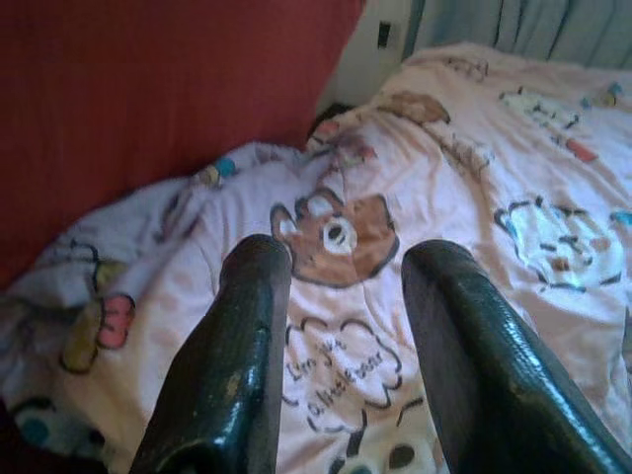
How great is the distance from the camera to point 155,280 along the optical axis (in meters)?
0.380

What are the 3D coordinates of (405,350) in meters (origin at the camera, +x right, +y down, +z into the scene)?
(0.098, 0.126, 0.448)

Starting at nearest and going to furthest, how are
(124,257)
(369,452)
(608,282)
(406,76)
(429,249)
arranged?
(429,249) < (369,452) < (124,257) < (608,282) < (406,76)

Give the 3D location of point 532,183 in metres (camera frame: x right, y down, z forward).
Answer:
(0.379, -0.097, 0.700)

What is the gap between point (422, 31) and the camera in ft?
4.418

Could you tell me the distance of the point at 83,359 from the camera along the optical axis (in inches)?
13.72

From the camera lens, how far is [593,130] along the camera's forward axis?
2.924ft

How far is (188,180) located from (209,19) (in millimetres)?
208

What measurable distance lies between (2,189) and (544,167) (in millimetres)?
811

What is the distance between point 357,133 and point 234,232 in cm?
41.7

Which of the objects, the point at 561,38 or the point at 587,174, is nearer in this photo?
the point at 587,174

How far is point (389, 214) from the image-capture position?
1.958ft

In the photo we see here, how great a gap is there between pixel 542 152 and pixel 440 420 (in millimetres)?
853

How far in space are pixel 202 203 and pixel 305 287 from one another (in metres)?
0.162

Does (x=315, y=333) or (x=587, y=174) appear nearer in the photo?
(x=315, y=333)

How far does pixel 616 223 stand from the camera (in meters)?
0.638

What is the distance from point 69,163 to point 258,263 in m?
0.378

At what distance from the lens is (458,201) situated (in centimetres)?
63.9

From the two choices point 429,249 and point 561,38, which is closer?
point 429,249

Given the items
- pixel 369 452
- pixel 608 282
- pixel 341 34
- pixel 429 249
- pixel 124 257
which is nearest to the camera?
pixel 429 249

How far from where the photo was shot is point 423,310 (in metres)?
0.090

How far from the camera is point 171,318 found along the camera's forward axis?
0.358 metres

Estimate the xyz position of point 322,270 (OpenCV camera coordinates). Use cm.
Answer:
(0.5, 4.1, 50.9)
